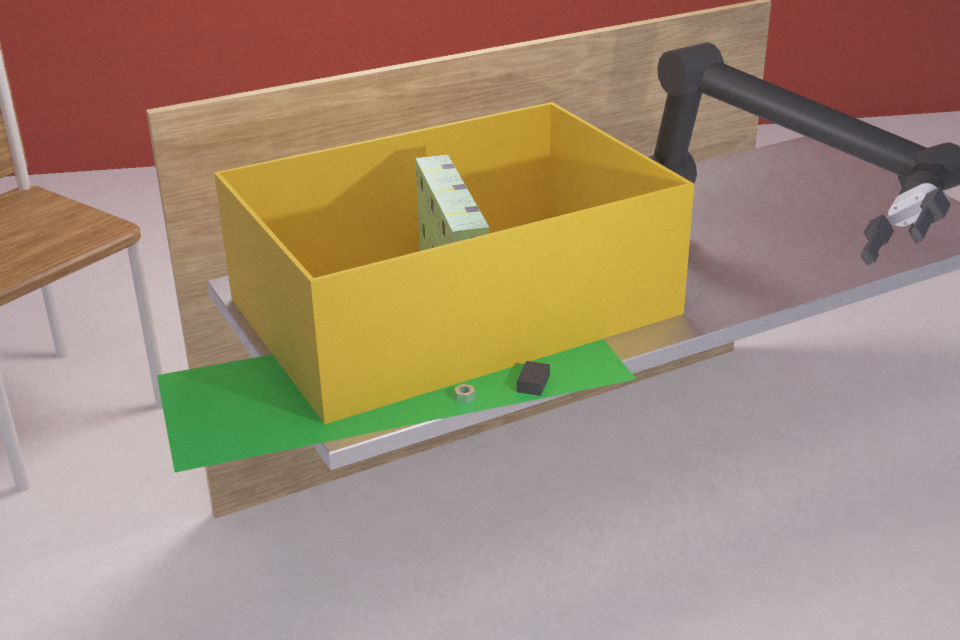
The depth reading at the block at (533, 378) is 168 centimetres.
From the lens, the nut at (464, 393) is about 166 centimetres away.
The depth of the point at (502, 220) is 211 centimetres.
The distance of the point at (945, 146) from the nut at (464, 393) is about 84 centimetres.
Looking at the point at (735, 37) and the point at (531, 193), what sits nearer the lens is the point at (531, 193).
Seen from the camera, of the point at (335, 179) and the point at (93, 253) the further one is the point at (93, 253).
